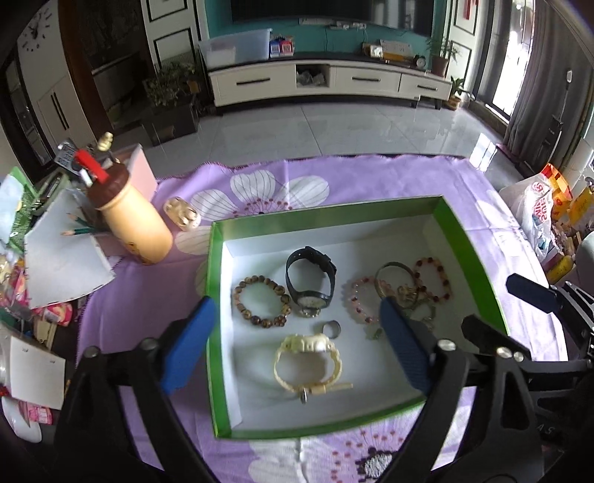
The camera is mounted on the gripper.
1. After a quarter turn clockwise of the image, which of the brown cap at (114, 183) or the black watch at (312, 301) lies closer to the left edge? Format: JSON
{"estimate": "the black watch"}
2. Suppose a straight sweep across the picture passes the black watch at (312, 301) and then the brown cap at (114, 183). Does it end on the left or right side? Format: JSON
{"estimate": "left"}
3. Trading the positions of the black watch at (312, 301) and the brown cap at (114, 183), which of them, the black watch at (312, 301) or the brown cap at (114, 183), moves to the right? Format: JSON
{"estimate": "the brown cap"}
